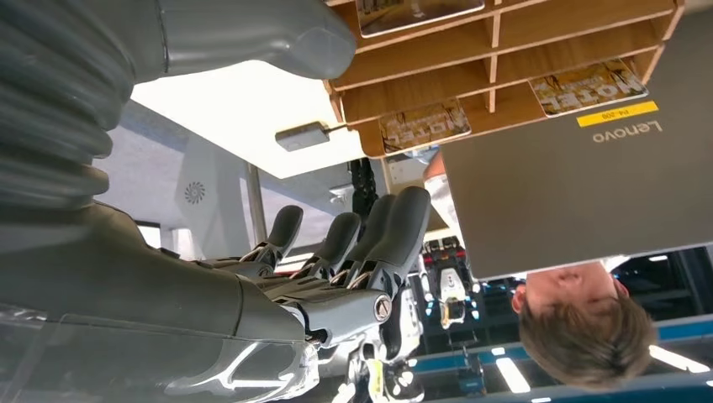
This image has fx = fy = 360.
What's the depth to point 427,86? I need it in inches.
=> 9.7in
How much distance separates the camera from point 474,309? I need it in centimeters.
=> 544.9cm
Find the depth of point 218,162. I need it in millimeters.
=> 1537mm
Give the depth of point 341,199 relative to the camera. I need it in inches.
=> 153.9in
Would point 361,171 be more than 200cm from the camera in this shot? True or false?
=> True
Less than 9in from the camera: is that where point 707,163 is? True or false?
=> False
